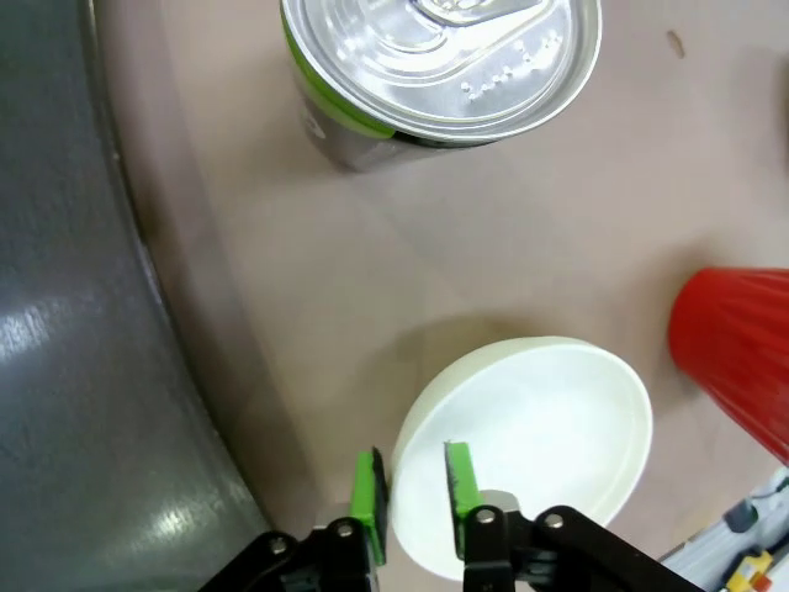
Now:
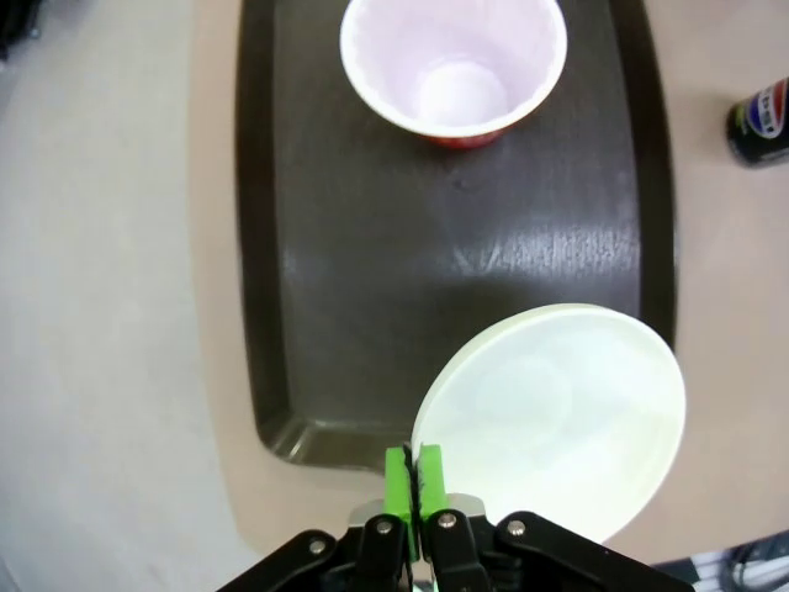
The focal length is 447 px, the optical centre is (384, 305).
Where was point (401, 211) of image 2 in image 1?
out of view
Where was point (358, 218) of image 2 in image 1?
out of view
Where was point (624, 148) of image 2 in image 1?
[116, 178]
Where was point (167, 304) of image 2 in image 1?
out of view
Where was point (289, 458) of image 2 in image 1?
out of view
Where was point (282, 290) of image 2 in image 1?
out of view
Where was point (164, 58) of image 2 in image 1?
out of view
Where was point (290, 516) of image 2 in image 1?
out of view
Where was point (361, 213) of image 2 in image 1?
out of view
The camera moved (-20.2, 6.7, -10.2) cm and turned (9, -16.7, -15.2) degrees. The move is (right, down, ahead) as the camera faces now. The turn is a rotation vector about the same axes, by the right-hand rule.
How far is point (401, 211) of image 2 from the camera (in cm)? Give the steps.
Same point in image 1: out of view, so can't triangulate
Depth by eye ≈ 28.2 cm
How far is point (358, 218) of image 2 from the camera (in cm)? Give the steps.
Same point in image 1: out of view, so can't triangulate
Depth by eye ≈ 28.5 cm
